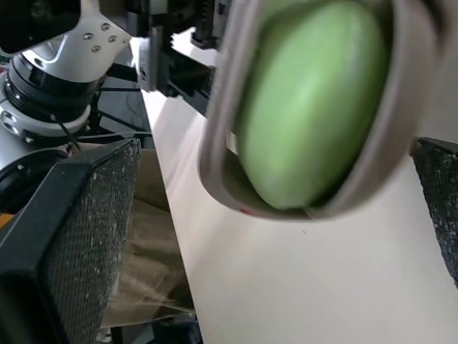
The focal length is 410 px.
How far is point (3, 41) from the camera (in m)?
0.127
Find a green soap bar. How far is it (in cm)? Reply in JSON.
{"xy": [319, 73], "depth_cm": 7.1}
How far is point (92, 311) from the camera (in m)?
0.071
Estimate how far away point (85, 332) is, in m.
0.069
